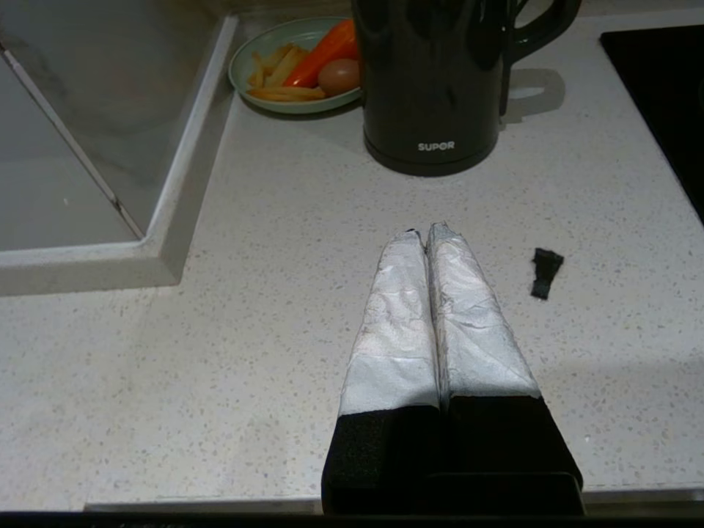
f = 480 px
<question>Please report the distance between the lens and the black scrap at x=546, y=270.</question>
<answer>39.2 cm</answer>
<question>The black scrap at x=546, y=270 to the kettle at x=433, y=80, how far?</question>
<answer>18.6 cm</answer>
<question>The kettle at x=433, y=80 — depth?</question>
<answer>40.2 cm</answer>
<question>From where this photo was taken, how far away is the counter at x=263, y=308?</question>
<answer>40.7 cm</answer>
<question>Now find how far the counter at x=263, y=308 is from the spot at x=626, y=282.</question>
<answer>30.0 cm</answer>
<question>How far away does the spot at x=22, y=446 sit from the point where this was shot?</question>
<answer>35.7 cm</answer>
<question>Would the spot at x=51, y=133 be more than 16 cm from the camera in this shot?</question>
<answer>yep</answer>
